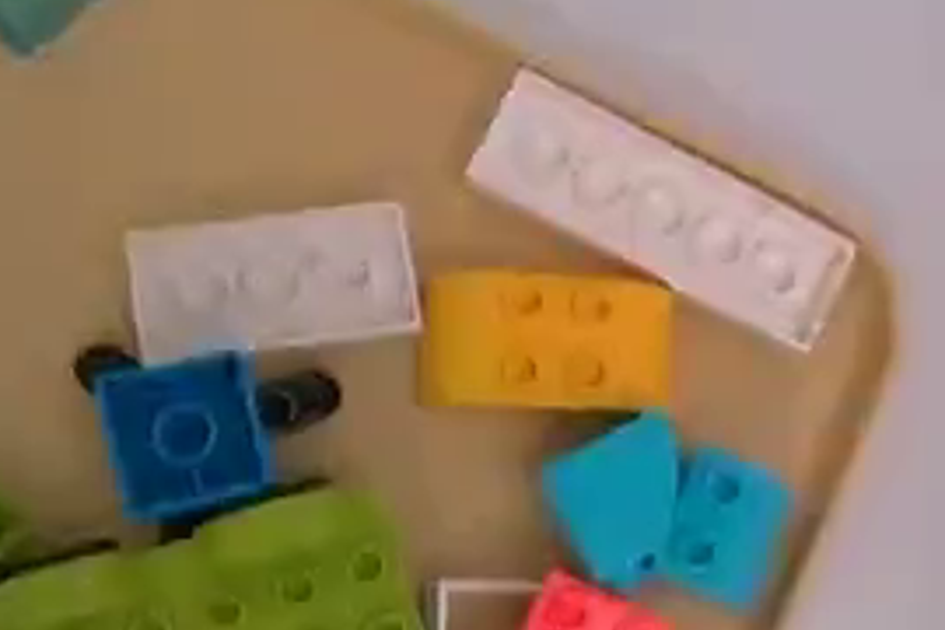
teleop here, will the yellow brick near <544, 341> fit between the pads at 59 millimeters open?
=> Yes.
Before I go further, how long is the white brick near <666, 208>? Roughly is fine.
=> 96 millimeters.
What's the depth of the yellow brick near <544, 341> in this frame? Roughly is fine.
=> 326 millimeters.
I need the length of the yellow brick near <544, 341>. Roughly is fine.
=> 60 millimeters.
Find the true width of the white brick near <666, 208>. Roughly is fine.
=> 32 millimeters.
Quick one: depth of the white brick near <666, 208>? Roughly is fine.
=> 341 millimeters.
